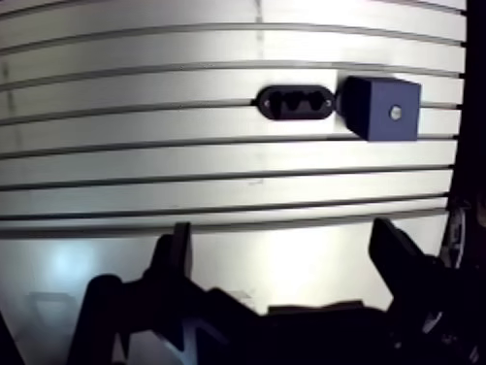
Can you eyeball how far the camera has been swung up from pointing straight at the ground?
Approx. 21 deg

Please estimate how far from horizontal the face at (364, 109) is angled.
Approx. 84 deg

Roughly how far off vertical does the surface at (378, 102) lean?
Approx. 87 deg

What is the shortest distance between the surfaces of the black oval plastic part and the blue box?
Approx. 1 cm

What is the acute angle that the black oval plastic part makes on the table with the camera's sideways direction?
Approx. 1 deg

